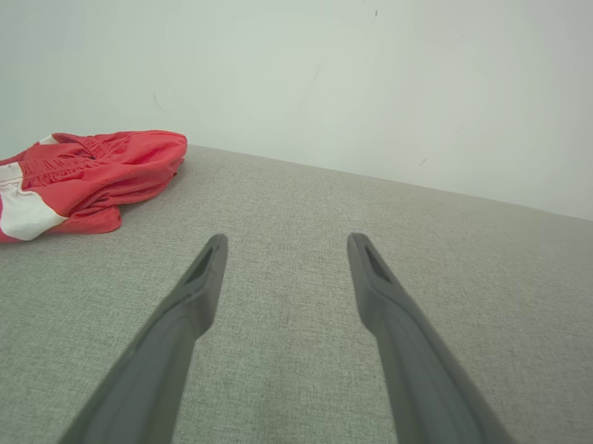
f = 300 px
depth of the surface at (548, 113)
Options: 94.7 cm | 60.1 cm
60.1 cm
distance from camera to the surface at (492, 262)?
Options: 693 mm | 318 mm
318 mm
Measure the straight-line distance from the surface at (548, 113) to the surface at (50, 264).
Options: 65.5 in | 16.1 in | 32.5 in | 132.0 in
32.5 in
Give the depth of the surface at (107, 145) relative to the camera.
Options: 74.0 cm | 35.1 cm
35.1 cm
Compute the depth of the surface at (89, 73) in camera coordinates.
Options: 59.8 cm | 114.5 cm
59.8 cm
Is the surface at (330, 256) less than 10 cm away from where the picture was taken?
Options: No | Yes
No
